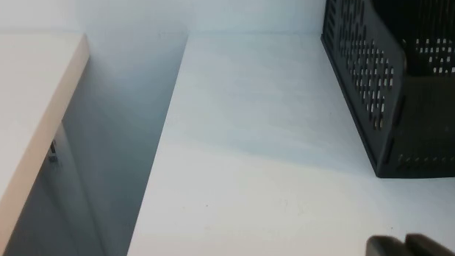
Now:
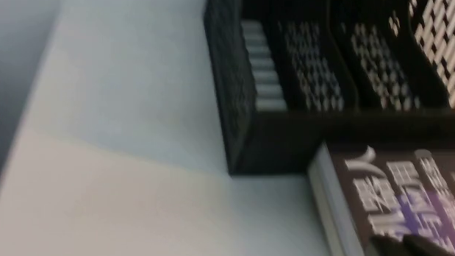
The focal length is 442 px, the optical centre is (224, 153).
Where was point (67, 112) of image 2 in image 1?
[218, 142]
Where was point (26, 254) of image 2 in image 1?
out of view
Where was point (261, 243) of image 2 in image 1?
hidden
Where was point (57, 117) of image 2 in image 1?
[209, 146]
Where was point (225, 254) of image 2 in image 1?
out of view
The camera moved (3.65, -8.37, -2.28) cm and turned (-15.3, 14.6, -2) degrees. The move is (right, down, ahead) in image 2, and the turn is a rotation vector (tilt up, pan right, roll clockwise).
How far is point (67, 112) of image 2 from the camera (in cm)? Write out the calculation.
In image 1: (218, 142)
Lens distortion: small
Corrected for the turn = (218, 142) rotated by (15.3, -14.6, 2) degrees = (101, 14)
Disparity in y = 14 − 112 = -98 px
Pixels from centre = 14 − 153 = -139 px
Depth = (focal length × move down − pixels from centre × move ahead) ÷ disparity = (442 × (-8.37) − (-139) × (-2.28)) ÷ (-98) = (-3699.54 − 316.92) ÷ (-98) = -4016.46 ÷ (-98) = 41.0 cm
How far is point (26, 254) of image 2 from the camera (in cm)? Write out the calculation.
In image 1: out of view, so can't triangulate
Depth ≈ 31.8 cm
